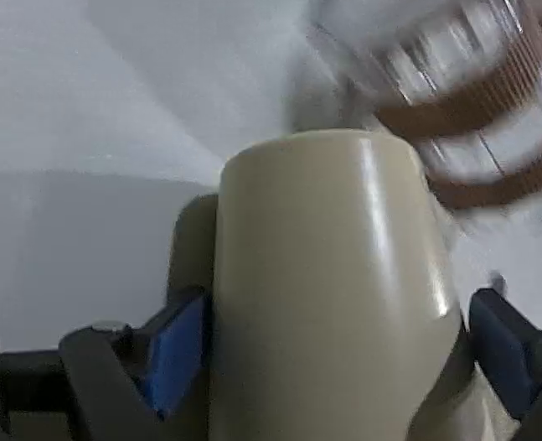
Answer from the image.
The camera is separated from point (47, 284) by 14.5 centimeters.
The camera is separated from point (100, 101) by 16.0 centimeters.
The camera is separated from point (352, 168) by 13.4 centimeters.
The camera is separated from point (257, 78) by 21.0 centimeters.
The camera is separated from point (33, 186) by 14.4 centimeters.
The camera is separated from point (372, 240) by 12.7 centimeters.
